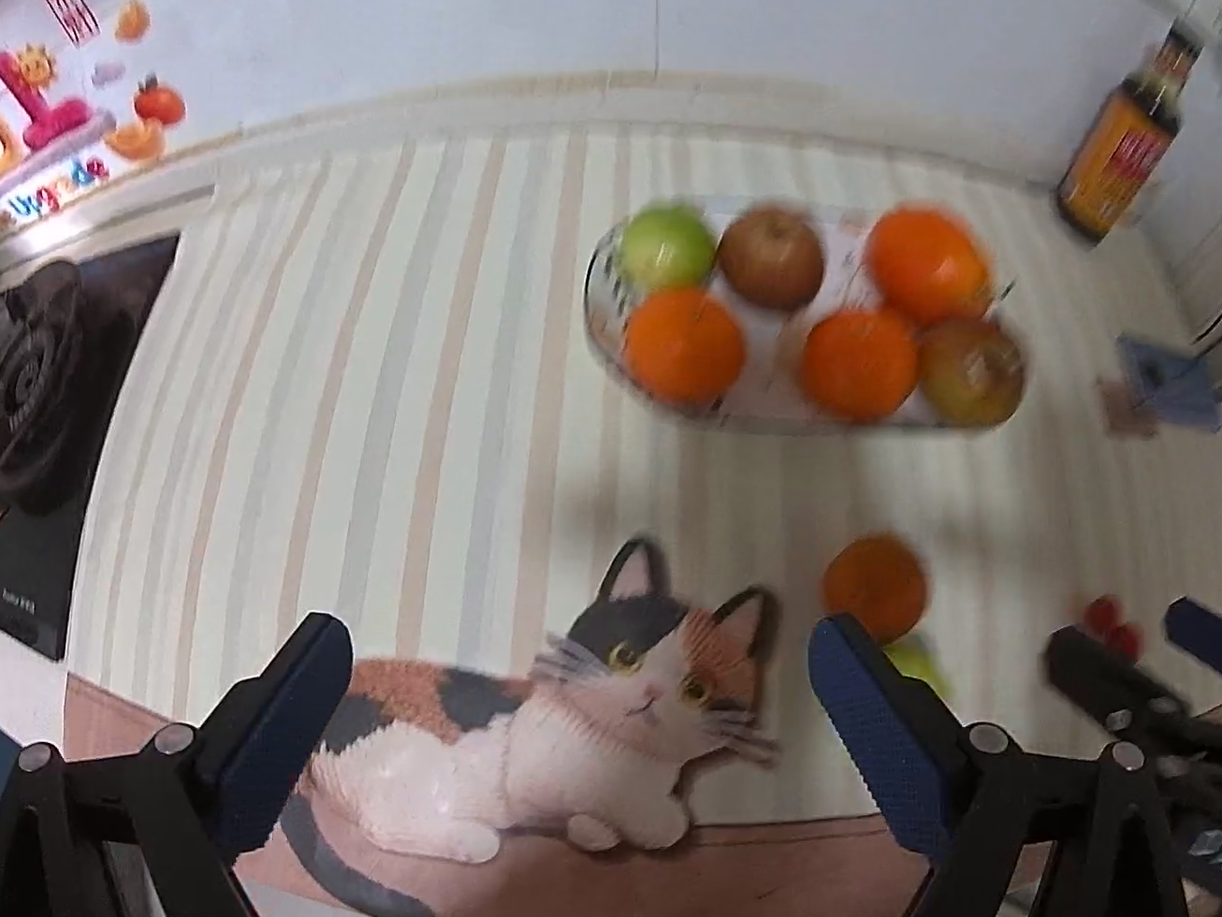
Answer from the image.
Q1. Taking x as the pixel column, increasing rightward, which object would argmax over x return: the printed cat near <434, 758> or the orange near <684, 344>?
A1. the orange

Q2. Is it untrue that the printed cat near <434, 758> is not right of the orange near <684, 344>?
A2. no

